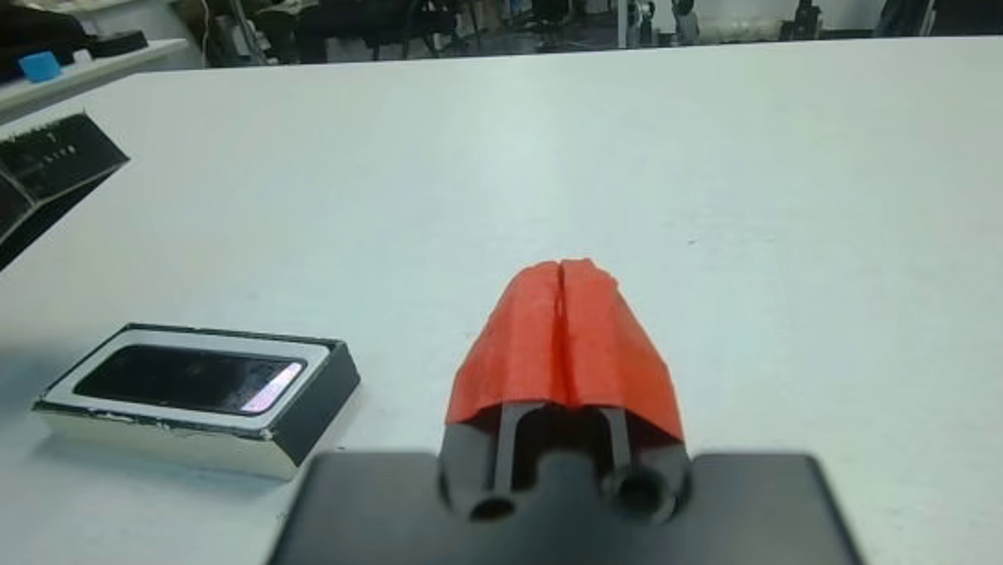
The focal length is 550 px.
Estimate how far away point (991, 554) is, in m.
0.143
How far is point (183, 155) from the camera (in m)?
0.478
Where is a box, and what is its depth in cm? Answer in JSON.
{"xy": [205, 400], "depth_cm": 18.9}
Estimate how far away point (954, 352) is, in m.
0.203
